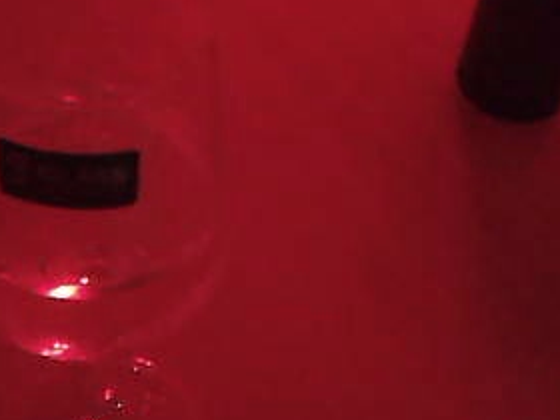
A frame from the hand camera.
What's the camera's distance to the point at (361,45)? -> ~0.522 m
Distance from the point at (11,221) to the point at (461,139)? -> ~0.326 m
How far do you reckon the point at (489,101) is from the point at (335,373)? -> ~0.186 m
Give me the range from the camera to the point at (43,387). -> ~0.374 m
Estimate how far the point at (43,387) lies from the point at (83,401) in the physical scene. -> ~0.018 m
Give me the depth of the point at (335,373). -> ~0.392 m
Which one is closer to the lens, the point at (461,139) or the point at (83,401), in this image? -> the point at (83,401)
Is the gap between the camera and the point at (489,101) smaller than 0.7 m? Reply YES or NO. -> YES
